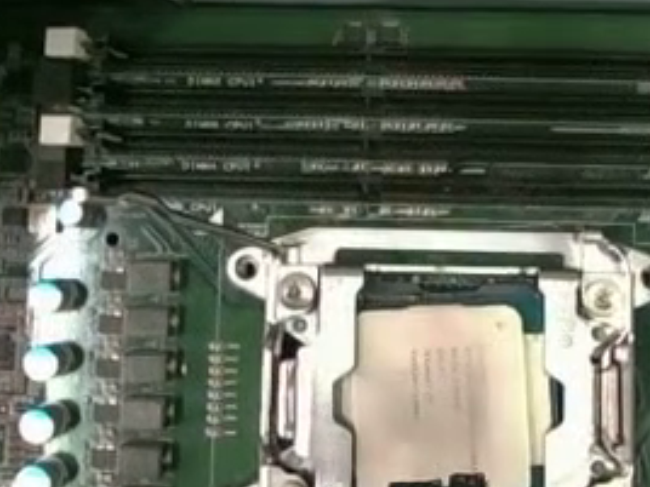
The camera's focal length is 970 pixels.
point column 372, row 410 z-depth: 8.6 inches.
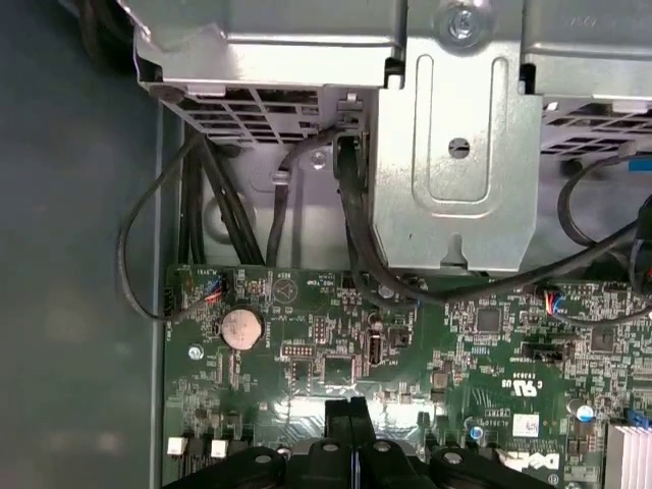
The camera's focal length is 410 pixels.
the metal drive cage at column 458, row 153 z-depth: 4.7 inches.
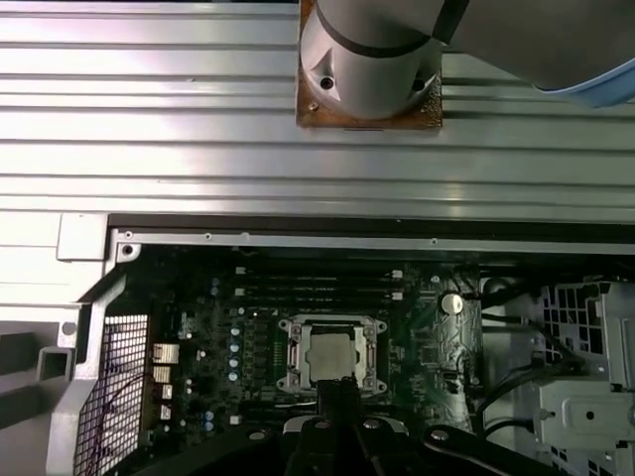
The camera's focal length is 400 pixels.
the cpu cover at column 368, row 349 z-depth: 14.5 inches.
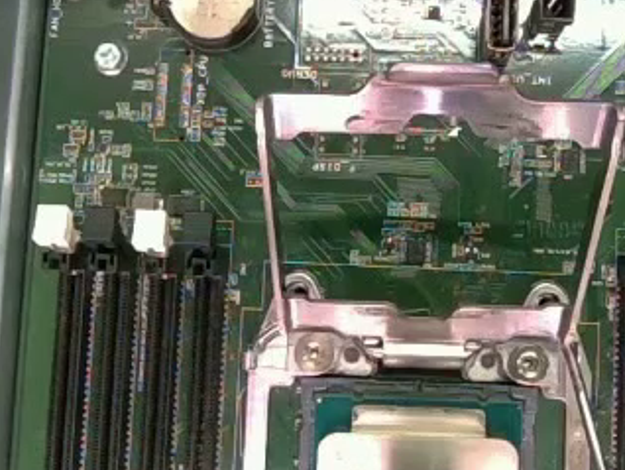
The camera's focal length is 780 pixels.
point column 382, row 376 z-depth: 6.7 inches.
